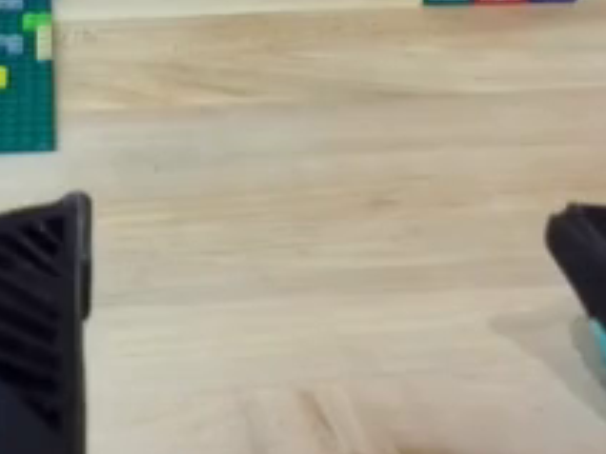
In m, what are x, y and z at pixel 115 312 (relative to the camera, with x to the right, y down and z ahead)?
(-0.070, 0.032, 0.389)

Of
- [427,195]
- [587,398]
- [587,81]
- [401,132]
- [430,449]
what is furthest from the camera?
[587,81]

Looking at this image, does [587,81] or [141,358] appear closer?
[141,358]

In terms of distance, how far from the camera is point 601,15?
606mm

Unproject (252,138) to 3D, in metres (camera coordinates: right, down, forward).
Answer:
(-0.023, -0.041, 0.481)

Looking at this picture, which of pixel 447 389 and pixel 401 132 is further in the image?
pixel 401 132

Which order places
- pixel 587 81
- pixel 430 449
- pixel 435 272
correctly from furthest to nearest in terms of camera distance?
pixel 587 81
pixel 435 272
pixel 430 449

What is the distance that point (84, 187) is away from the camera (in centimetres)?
44.2

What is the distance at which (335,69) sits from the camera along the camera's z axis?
53.3 centimetres

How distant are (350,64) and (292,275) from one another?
0.524ft

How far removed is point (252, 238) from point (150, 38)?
6.30 inches

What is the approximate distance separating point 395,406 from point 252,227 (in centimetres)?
9.8

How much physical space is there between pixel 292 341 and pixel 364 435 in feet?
0.148

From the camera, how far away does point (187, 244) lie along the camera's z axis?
423 millimetres

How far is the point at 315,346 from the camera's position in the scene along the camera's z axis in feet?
1.290

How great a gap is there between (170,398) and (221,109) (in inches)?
6.87

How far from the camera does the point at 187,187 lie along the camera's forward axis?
451mm

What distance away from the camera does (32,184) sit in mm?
441

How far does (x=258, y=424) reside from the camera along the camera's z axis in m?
0.364

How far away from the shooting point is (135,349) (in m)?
0.378

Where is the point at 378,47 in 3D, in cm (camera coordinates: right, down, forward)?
(3.8, -9.4, 55.4)

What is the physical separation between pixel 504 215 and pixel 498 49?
0.438ft

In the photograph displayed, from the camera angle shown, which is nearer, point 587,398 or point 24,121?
point 587,398
